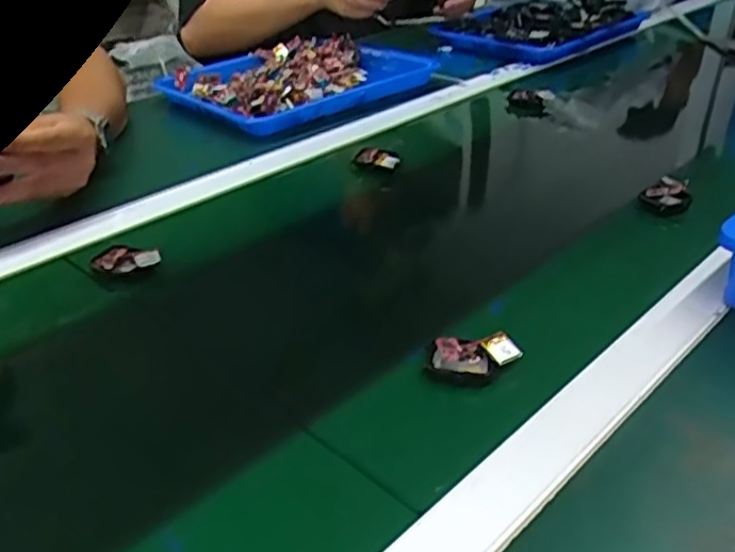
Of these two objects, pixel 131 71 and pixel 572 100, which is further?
pixel 131 71

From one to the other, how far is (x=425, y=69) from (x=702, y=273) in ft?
1.83

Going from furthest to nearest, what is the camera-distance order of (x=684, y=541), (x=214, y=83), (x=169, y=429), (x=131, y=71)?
(x=131, y=71) > (x=169, y=429) > (x=214, y=83) > (x=684, y=541)

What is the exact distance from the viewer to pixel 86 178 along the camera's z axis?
0.66 metres

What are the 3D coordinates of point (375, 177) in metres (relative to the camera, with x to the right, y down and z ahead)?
(0.008, -0.104, 0.753)

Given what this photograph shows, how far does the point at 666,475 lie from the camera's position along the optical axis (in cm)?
39.3

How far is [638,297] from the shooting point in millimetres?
847

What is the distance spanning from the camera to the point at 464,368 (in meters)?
0.46

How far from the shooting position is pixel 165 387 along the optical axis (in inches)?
52.13

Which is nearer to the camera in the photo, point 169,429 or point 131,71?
point 169,429

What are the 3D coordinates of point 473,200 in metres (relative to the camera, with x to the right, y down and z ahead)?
(0.395, -0.280, 2.652)

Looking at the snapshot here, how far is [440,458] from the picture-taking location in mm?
401

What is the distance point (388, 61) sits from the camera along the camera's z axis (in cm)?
105.9

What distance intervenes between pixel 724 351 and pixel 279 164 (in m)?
0.47

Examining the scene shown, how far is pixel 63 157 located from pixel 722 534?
57.3 centimetres

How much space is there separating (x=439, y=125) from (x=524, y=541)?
2051mm

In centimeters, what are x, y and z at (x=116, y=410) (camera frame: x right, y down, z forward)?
(-45.0, 24.1, 127.4)

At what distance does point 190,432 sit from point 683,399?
42.71 inches

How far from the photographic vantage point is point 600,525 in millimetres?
363

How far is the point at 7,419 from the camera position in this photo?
113.1cm

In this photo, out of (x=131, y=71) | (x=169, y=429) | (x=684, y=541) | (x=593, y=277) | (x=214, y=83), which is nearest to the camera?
(x=684, y=541)

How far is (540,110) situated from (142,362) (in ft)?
2.80

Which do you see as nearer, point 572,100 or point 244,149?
point 244,149
